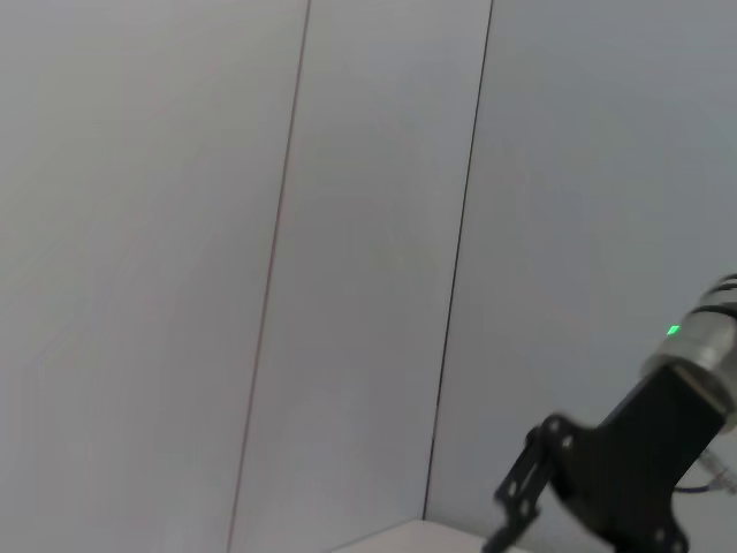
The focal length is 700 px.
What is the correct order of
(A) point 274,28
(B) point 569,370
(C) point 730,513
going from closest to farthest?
1. (A) point 274,28
2. (C) point 730,513
3. (B) point 569,370

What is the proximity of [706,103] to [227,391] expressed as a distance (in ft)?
2.110

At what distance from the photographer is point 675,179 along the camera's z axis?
0.830 m

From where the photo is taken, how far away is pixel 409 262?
82.4 cm

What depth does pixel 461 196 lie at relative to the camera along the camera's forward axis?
3.051 feet

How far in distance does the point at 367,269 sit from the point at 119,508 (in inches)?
13.88

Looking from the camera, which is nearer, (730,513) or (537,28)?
(730,513)

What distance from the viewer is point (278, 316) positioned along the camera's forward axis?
0.624 meters

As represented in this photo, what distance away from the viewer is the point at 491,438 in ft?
2.926

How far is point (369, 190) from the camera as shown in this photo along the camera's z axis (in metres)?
0.734

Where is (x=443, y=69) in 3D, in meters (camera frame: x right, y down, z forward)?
(0.101, -0.256, 0.855)

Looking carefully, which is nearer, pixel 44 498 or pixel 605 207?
pixel 44 498

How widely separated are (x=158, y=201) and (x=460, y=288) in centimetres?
51.9

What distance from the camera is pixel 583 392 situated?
33.35 inches

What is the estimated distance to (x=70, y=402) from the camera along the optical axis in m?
0.452

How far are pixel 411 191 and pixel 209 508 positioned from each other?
41.7 cm

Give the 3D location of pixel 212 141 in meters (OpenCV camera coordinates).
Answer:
(-0.113, -0.106, 0.535)

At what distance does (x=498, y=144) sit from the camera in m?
0.930

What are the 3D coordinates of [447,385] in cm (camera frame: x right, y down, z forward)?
(11.4, 13.8, 92.5)

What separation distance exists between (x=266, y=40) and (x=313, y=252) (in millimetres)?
192

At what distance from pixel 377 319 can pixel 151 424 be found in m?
0.318

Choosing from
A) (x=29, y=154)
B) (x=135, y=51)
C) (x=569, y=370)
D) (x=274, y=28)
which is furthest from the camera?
(x=569, y=370)
